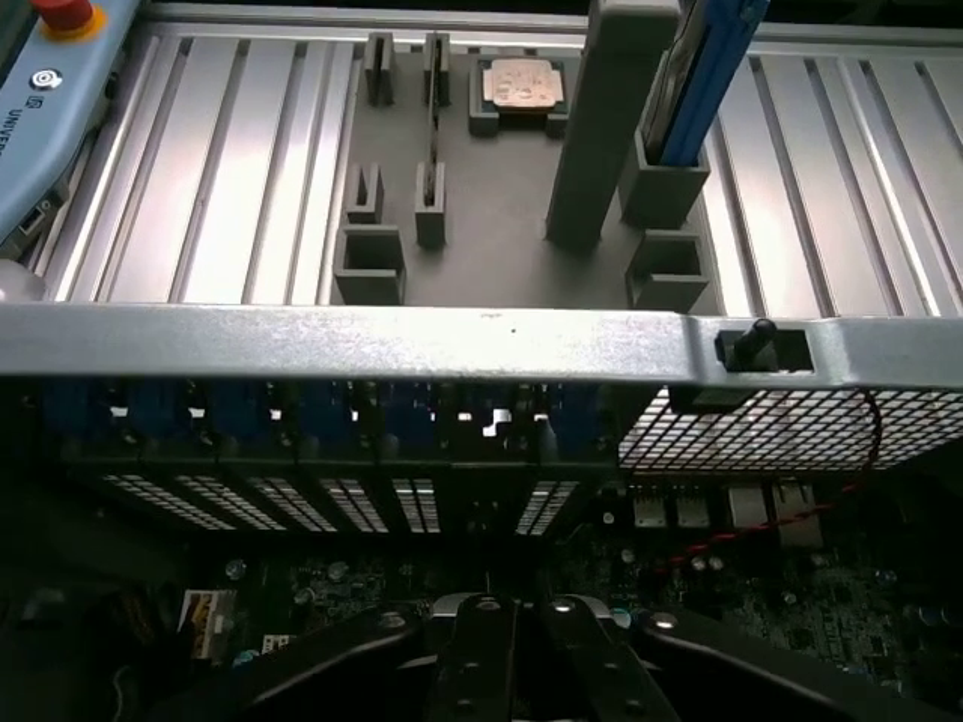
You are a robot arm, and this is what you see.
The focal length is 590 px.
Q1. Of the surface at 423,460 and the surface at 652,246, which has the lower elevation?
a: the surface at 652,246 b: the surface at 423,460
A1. a

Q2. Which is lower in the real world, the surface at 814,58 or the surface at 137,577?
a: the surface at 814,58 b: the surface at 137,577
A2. a

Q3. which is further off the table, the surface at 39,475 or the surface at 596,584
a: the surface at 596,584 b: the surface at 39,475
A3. b

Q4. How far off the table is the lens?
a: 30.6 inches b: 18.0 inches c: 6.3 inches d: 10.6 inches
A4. d

